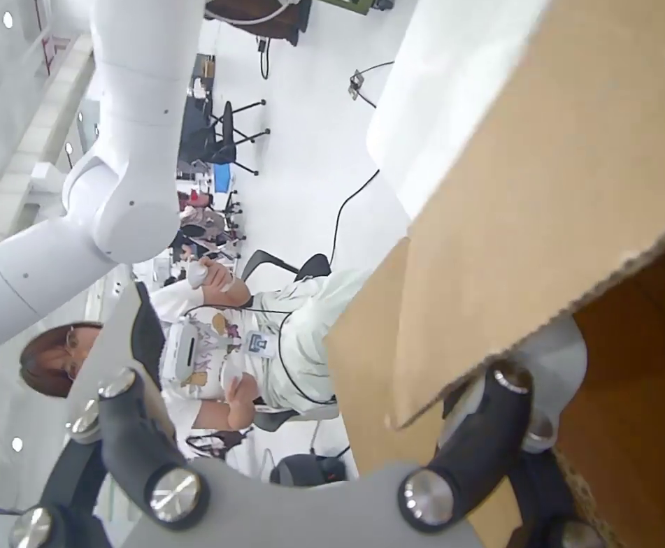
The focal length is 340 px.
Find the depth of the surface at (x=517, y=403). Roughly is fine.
About 7 cm
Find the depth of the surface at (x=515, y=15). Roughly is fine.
About 29 cm
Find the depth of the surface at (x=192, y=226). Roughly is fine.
About 377 cm
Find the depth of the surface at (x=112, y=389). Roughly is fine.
About 7 cm
